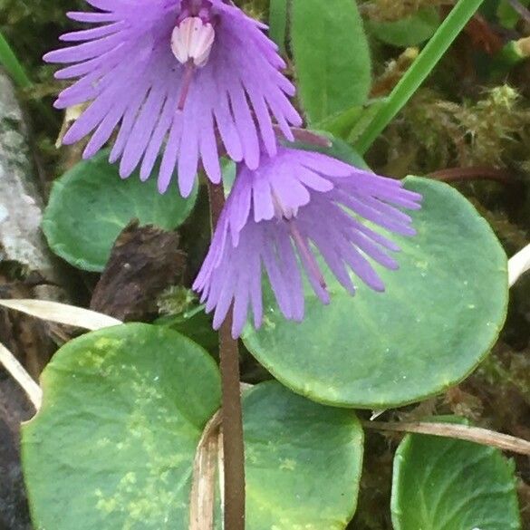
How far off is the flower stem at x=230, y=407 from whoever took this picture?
approximately 137 millimeters
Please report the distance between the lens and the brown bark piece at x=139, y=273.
approximately 158 millimeters
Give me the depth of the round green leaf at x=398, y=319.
approximately 145 millimeters
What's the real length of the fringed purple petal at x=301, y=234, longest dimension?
approximately 21 millimeters
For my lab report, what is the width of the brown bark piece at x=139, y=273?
approximately 7 millimeters
